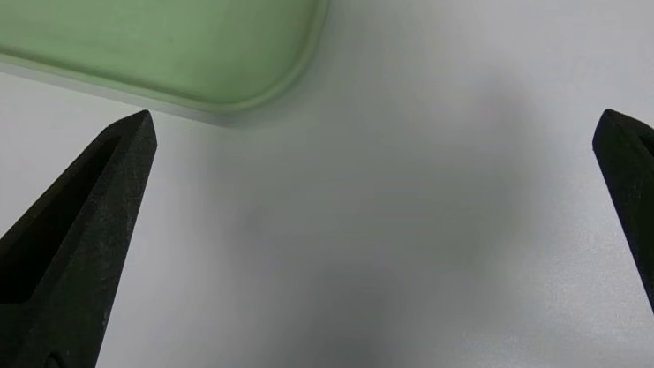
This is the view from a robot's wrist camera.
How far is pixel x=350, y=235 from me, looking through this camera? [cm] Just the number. 20.8
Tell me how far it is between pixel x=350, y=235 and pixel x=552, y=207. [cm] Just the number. 7.0
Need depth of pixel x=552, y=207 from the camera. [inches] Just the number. 7.7
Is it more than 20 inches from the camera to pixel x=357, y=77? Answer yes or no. No
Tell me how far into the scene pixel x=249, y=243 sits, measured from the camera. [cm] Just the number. 21.5
